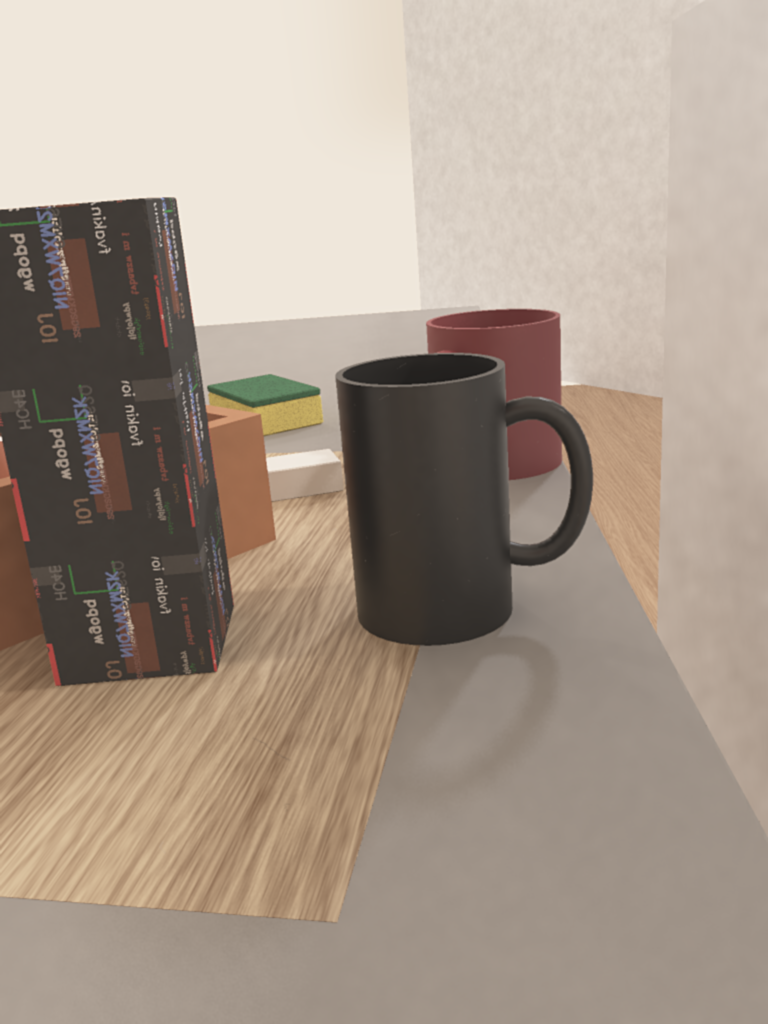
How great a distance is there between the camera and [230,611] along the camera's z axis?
44.0cm

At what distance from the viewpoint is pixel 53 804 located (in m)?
0.313

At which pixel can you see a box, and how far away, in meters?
(304,475), 0.605 meters

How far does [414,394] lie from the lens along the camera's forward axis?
0.363 metres

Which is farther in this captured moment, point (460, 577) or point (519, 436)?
point (519, 436)

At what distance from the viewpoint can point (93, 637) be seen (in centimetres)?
38.3

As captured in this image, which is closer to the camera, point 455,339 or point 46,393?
point 46,393

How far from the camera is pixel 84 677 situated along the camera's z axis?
1.276 feet

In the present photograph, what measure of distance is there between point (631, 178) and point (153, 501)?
451.4 cm

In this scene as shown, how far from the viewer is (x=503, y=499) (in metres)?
0.398

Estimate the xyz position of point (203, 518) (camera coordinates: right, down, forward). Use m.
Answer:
(-0.076, 0.003, 0.389)

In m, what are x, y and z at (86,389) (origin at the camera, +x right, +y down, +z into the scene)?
(-0.112, -0.046, 0.349)

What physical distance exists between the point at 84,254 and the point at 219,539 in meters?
0.144

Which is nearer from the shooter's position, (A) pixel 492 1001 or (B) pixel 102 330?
(A) pixel 492 1001

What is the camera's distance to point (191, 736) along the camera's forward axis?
346 mm

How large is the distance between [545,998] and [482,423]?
0.709 feet

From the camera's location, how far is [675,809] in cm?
28.7
